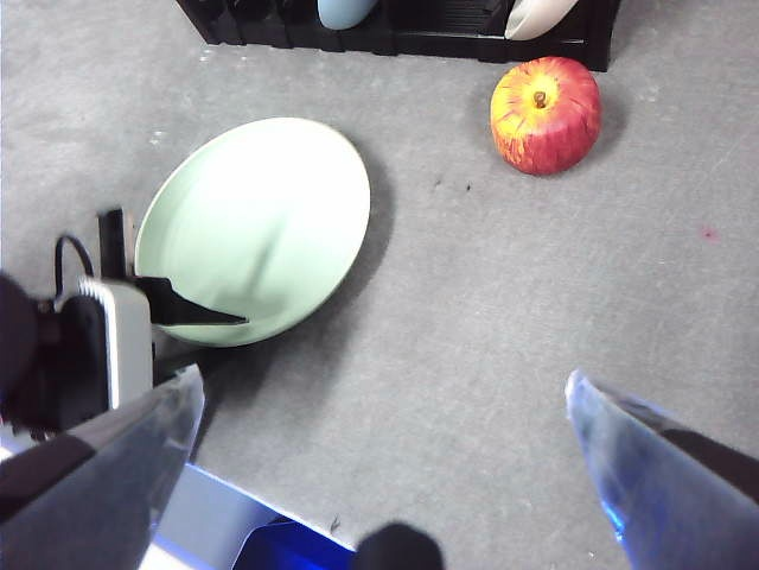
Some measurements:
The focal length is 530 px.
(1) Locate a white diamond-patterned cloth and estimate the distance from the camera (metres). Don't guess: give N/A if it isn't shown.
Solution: N/A
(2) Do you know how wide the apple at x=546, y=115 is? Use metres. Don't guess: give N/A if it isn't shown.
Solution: 0.069
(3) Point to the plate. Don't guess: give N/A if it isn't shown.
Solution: x=262, y=214
